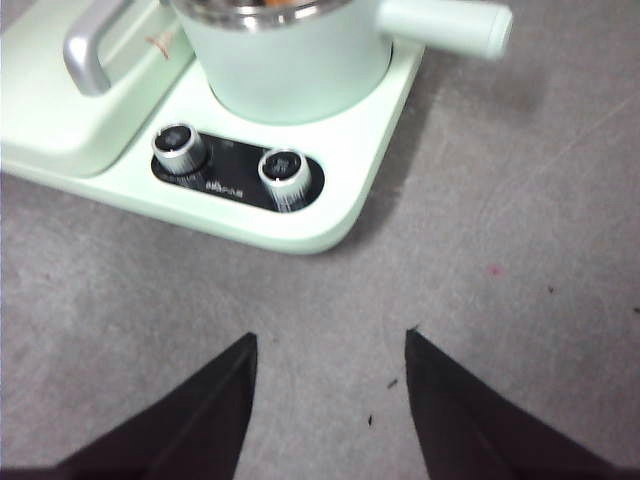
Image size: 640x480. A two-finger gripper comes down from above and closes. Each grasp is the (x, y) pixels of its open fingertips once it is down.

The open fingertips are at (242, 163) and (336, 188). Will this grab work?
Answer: Yes

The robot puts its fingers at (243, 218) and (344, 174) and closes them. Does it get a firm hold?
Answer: No

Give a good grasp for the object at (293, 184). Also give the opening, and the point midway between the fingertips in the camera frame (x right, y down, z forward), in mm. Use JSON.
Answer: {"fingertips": [[248, 191], [324, 167]], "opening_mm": 55, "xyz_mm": [-28, -40, 309]}

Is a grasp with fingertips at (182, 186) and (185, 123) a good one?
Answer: No

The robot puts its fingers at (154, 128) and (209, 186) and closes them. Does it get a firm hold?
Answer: Yes

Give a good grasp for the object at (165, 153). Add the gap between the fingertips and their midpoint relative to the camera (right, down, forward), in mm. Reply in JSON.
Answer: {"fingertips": [[159, 176], [204, 133]], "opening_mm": 47, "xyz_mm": [-106, -61, 331]}

